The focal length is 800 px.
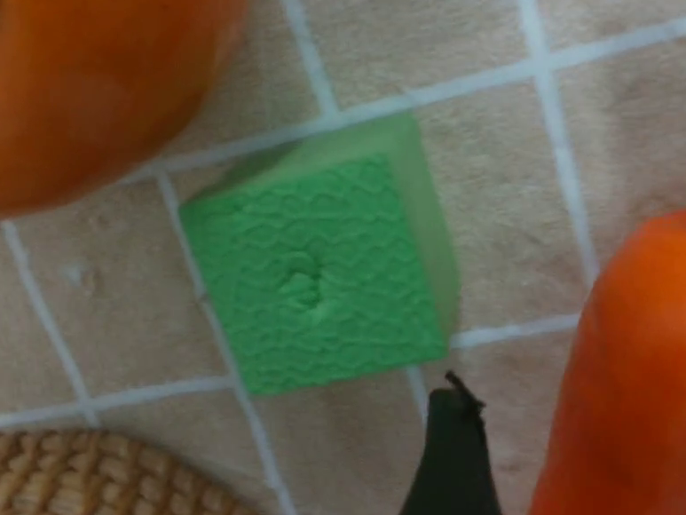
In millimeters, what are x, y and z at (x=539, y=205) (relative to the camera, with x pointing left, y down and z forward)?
(-36, -9, 144)

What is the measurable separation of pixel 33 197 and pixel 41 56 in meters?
0.021

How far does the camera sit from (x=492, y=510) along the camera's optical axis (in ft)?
0.288

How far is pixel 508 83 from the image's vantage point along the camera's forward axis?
13.8cm

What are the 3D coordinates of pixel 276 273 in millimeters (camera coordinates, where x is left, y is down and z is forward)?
(10, 2, 120)

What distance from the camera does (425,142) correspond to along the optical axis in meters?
0.145

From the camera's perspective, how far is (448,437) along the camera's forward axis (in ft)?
0.327

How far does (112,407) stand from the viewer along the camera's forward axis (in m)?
0.185

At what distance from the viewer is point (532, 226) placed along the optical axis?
0.479 ft

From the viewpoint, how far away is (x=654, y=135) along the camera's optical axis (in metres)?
0.135

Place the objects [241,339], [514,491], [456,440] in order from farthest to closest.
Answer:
[514,491] > [241,339] > [456,440]

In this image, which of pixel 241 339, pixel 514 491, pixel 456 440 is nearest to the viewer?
pixel 456 440

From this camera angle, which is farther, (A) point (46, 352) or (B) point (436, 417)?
(A) point (46, 352)

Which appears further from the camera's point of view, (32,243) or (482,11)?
(32,243)

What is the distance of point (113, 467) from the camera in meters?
0.170

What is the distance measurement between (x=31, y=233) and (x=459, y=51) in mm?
100

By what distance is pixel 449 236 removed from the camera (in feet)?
0.487

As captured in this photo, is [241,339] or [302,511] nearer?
[241,339]

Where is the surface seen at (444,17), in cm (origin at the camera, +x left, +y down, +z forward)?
(-1.7, -4.1, 13.7)

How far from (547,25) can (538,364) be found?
0.063 meters

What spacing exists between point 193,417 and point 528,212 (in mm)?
87

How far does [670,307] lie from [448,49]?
60 mm

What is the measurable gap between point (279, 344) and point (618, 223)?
0.064 metres
